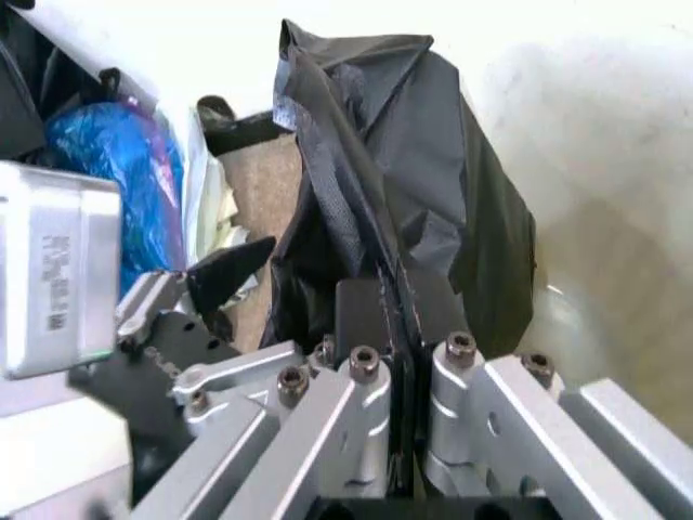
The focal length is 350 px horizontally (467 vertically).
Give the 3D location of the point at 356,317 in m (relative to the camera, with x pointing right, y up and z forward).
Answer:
(0.004, -0.012, 0.105)

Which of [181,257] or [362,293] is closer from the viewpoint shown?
[362,293]

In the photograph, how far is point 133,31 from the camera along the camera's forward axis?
1.710ft

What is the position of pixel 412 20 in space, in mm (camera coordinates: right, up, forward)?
(88, 232, 441)

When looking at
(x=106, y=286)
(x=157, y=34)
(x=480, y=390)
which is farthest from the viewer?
(x=157, y=34)

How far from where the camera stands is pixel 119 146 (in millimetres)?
530

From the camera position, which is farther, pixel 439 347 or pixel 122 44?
pixel 122 44

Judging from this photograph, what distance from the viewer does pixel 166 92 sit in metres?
0.619

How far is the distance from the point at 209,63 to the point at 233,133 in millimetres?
127

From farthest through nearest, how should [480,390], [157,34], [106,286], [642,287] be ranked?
[157,34], [642,287], [106,286], [480,390]

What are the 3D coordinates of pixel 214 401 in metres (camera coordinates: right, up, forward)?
(-0.043, -0.035, 0.119)

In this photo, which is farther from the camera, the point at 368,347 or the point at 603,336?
the point at 603,336

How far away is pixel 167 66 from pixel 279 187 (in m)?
0.231

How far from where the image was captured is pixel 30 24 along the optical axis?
1.755ft

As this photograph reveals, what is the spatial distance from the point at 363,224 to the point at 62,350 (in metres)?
0.097

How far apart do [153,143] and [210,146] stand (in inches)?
5.50

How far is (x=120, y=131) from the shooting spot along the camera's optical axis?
1.765ft

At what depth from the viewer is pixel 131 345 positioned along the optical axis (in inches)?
5.70

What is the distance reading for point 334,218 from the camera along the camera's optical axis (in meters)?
0.139

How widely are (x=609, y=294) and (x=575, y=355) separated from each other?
0.196 ft

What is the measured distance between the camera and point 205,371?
0.417 feet

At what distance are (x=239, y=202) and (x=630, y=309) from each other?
1.948 ft

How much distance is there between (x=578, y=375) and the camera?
363 mm
